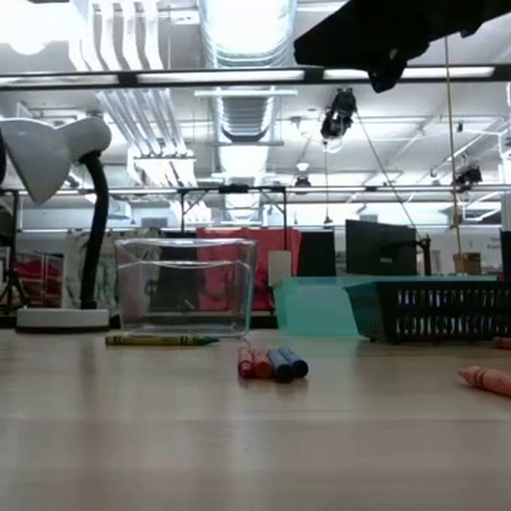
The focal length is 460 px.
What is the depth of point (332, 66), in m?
0.395
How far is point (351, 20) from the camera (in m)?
0.359
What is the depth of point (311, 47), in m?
0.369
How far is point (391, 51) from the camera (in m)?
0.412
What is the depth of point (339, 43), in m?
0.360
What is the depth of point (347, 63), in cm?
38.8
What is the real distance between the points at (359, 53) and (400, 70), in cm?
6.0
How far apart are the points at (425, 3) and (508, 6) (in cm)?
10.7
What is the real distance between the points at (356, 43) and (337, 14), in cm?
2.9
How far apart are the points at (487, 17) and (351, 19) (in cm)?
10.7
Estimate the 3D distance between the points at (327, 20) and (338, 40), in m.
0.019
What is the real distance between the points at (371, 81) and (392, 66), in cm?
2.8
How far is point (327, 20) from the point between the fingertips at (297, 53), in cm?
3.3
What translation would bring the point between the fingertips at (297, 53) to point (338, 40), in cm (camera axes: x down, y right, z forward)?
0.0, 2.8, -2.4
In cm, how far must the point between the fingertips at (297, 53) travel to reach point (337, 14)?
4.1
